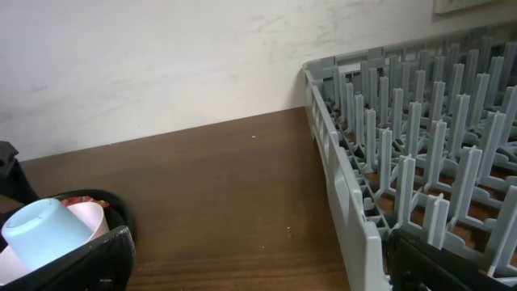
Prompt: tcp to the cup @ (x=44, y=230) along the approach axis, how far
Response: 14.9 cm

